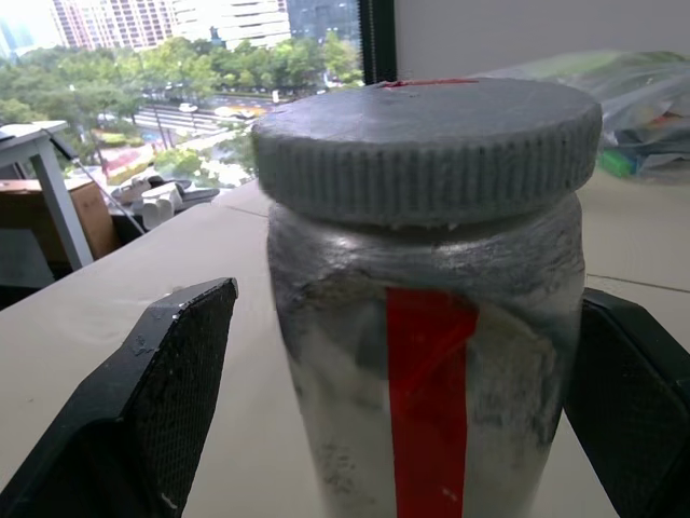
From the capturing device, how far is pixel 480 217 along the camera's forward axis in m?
0.052

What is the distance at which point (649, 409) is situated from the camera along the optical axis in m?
0.062

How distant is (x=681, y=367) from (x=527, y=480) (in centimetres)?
3.1

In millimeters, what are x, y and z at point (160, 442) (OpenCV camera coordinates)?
(-27, 27, 61)

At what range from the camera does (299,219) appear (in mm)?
61

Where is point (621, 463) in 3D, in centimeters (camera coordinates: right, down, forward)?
(4.5, 3.3, 6.8)

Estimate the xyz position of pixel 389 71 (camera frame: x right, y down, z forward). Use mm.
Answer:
(75, -314, 707)

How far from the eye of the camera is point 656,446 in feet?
0.199

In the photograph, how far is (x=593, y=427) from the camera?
0.242 feet

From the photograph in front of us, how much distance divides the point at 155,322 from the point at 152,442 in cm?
1.9

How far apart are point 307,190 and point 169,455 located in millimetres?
45

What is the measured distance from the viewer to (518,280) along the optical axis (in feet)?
0.188

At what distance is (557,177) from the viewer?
0.173 feet

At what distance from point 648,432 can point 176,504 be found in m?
0.073

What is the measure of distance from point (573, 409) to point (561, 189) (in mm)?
48

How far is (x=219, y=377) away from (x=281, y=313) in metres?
0.038

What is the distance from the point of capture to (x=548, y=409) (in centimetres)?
6.7

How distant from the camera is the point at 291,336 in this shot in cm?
6.3
